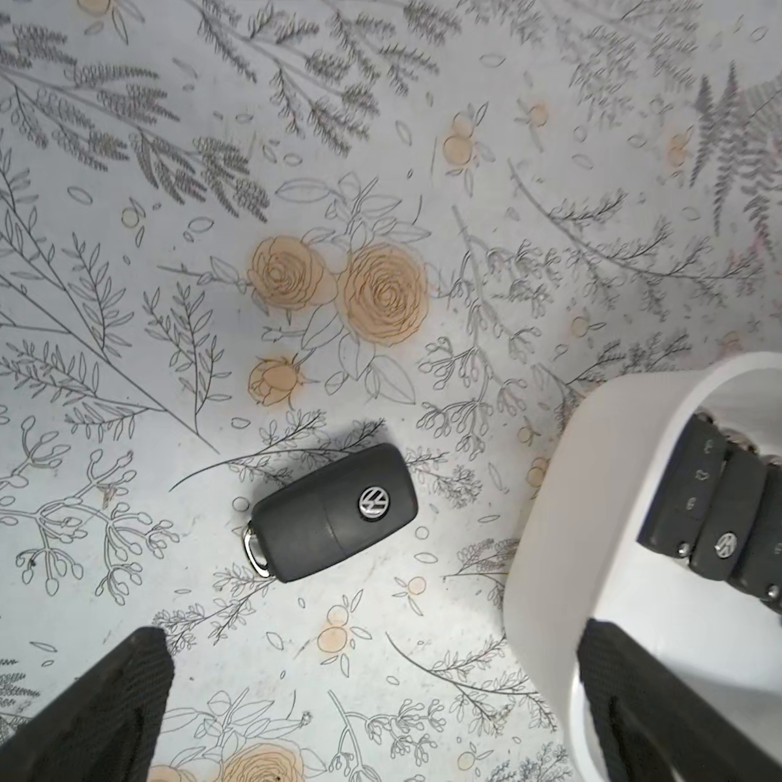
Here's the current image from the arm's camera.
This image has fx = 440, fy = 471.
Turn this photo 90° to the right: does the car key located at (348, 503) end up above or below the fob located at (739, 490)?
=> above
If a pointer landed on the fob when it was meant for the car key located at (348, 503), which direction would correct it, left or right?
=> left
